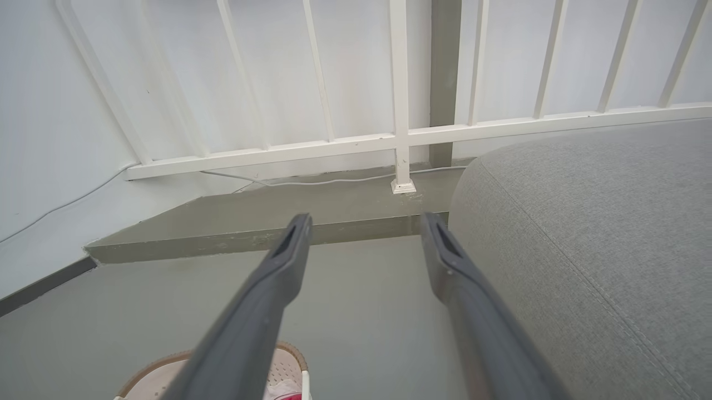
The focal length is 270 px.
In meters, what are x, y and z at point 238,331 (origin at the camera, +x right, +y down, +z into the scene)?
(-0.027, 0.031, 0.062)

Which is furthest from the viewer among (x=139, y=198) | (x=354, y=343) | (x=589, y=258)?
(x=139, y=198)

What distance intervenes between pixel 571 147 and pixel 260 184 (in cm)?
94.2

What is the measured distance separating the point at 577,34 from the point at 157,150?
129.3cm

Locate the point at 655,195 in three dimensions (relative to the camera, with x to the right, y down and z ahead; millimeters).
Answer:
(308, -3, 263)

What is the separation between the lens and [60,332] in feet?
2.10

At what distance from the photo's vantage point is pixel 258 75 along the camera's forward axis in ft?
2.99

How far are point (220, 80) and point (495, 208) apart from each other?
0.95 m

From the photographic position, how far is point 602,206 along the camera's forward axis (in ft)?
0.93

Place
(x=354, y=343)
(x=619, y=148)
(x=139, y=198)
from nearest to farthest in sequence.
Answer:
(x=619, y=148), (x=354, y=343), (x=139, y=198)

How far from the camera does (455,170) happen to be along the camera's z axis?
946 mm

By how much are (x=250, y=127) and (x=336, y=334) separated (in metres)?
0.79

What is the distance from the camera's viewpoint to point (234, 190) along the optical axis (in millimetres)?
1051

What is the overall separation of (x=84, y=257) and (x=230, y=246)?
0.48 m

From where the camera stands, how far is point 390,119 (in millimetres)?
989

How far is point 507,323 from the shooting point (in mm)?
62

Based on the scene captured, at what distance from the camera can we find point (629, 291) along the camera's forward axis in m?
0.21

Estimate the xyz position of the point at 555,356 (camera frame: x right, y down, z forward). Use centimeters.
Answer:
(19.3, 15.2, 25.3)

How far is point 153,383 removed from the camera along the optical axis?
401 mm

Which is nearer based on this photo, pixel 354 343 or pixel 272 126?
pixel 354 343

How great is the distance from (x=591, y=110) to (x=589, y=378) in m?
0.95

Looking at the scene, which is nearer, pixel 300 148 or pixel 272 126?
pixel 300 148

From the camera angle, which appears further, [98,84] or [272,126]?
[272,126]
